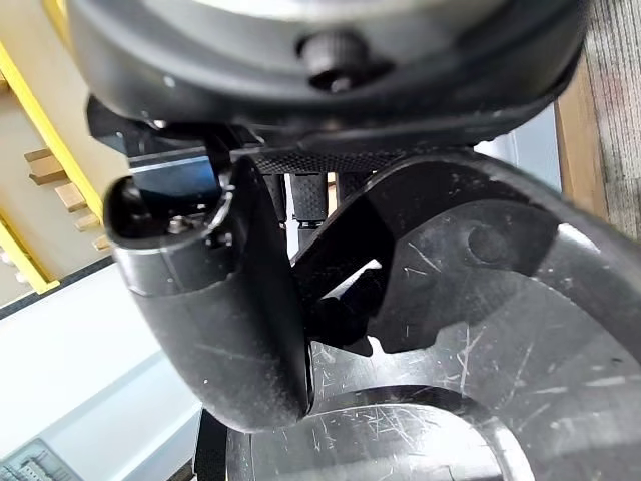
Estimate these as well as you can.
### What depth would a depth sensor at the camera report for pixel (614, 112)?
Roughly 51 cm.

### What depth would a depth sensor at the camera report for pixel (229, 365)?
Roughly 7 cm.

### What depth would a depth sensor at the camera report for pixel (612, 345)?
Roughly 7 cm.

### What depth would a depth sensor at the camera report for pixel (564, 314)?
Roughly 8 cm.

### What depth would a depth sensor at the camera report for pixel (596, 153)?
Roughly 52 cm.

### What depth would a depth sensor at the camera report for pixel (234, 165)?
Roughly 6 cm.

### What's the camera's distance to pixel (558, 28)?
Roughly 4 cm.

